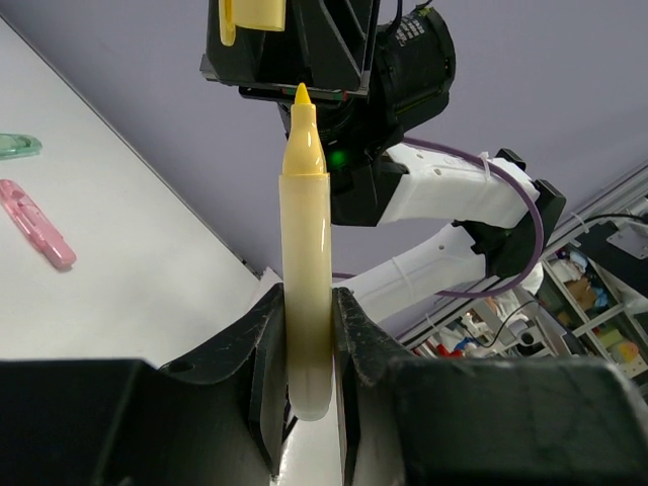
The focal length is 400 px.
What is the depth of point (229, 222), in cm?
77.0
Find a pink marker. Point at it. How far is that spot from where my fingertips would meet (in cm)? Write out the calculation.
Where the fingertips would meet: pixel (311, 291), depth ≈ 14.9 cm
Pink marker: pixel (18, 205), depth ≈ 39.4 cm
Forward = object depth − fingertip depth = 39.4 − 14.9 = 24.5 cm
Right of the fingertips ≈ -30.4 cm
Down from the fingertips ≈ -6.0 cm
Distance = √(forward² + right² + down²) = √(24.5² + (-30.4)² + (-6.0)²) = 39.5 cm
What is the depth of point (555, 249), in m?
0.722
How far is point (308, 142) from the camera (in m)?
0.113
